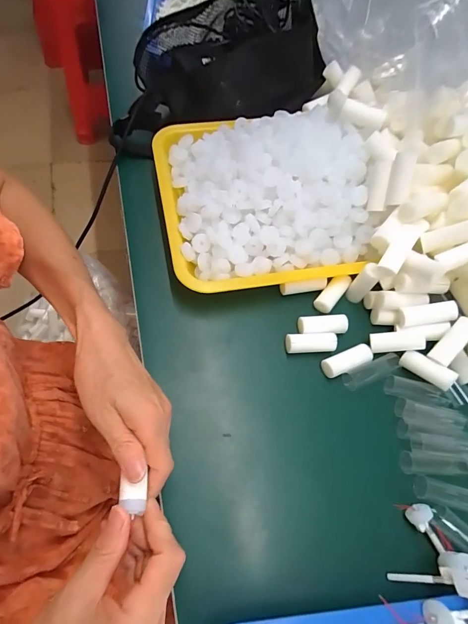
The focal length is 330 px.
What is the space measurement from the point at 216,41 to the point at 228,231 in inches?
11.32

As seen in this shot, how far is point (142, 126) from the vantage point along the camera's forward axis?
49.1cm

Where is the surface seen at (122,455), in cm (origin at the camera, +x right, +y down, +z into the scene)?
(-8.1, 10.5, 22.5)

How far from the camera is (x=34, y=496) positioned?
0.310 m

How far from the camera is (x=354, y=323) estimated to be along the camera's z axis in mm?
386

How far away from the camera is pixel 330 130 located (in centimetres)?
43.0

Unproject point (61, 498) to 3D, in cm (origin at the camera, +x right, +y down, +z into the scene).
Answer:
(-19.9, 21.5, 34.4)

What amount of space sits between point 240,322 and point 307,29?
409 millimetres

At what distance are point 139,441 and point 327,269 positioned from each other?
0.271 metres

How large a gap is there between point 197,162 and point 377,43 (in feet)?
0.864

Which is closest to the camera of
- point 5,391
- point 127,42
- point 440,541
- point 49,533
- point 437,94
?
point 5,391

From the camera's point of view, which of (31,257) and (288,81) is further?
(288,81)

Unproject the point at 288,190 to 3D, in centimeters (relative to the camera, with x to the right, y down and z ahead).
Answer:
(5.7, -12.9, 39.1)

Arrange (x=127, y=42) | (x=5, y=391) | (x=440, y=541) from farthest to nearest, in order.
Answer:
(x=127, y=42) → (x=440, y=541) → (x=5, y=391)

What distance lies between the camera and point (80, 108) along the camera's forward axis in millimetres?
1467

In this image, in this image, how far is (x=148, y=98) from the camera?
0.504 m

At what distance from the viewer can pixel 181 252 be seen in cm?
37.6

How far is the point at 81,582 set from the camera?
18.0cm

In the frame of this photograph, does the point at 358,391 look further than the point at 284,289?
No

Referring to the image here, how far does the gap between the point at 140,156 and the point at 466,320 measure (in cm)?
44.7

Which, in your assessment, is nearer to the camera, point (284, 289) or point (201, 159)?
point (284, 289)

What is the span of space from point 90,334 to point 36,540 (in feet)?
0.876

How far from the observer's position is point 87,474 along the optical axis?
1.234 ft
